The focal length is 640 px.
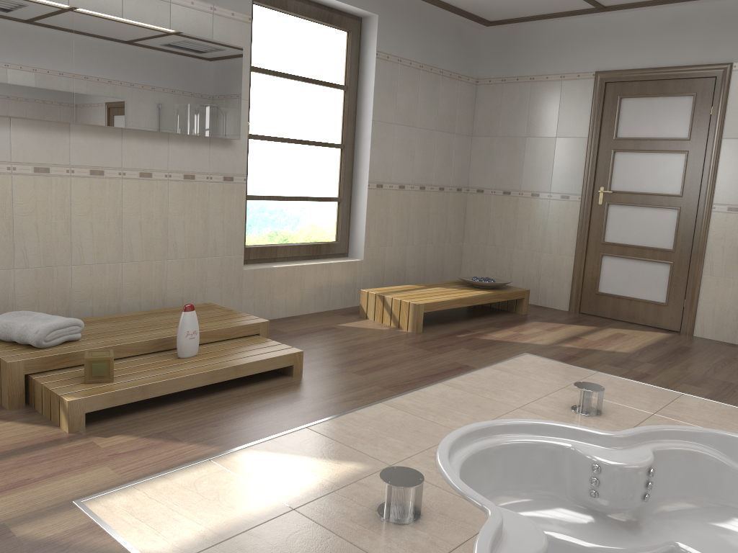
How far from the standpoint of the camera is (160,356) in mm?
3257

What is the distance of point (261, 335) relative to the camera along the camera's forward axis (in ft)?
12.5

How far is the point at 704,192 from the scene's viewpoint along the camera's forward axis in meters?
5.03

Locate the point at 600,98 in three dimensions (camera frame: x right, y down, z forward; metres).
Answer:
(2.00, -1.54, 5.53)

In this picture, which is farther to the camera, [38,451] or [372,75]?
[372,75]

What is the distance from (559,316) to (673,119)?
1866mm

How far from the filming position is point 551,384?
12.0 ft

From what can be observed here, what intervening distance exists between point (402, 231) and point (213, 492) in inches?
153

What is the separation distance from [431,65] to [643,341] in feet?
9.84

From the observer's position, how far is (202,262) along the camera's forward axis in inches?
169

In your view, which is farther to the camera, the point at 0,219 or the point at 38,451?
the point at 0,219

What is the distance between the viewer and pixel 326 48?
5078 millimetres

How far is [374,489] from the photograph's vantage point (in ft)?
7.54

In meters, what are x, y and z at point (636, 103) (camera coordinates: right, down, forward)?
(2.25, -1.46, 5.37)

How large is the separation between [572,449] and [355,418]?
3.29 ft

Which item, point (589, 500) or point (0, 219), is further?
point (0, 219)

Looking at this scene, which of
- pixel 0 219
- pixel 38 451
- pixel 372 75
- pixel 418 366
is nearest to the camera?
pixel 38 451

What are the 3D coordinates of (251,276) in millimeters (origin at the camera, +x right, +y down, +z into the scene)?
(-848, -3, 4630)

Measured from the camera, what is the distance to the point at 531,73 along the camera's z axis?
234 inches

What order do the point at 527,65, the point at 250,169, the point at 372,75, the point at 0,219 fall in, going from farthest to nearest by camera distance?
the point at 527,65 > the point at 372,75 > the point at 250,169 > the point at 0,219

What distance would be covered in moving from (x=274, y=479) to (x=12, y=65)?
8.11ft

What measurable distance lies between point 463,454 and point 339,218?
3.05 metres

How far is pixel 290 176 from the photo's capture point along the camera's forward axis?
5.00 meters
